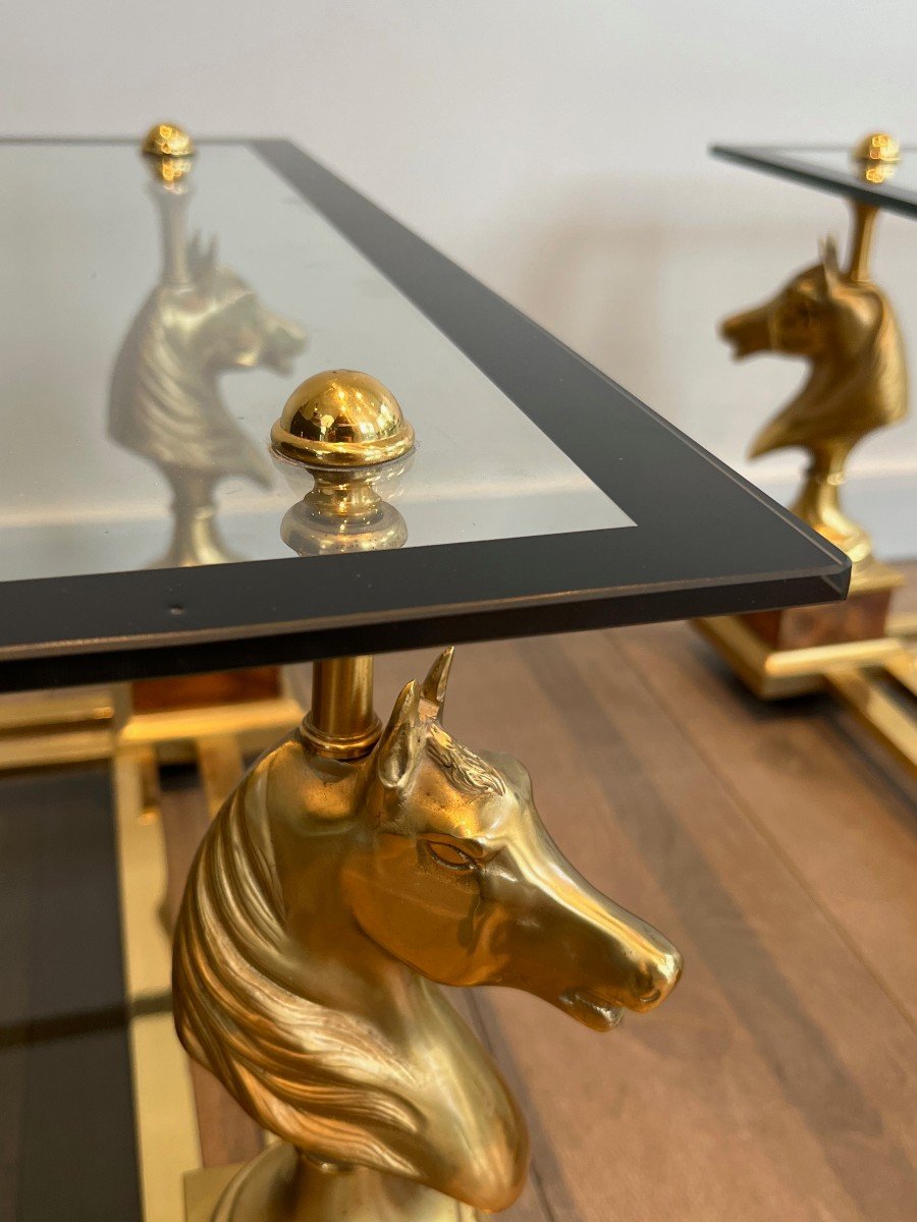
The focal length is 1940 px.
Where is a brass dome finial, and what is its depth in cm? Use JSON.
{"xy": [341, 422], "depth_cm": 56.7}
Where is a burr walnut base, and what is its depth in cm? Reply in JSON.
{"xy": [831, 616], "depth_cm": 123.4}
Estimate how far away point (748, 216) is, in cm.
144.2
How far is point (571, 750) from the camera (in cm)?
116.9
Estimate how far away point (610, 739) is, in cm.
118.7
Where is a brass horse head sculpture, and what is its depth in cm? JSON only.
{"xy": [371, 958], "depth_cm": 63.9}
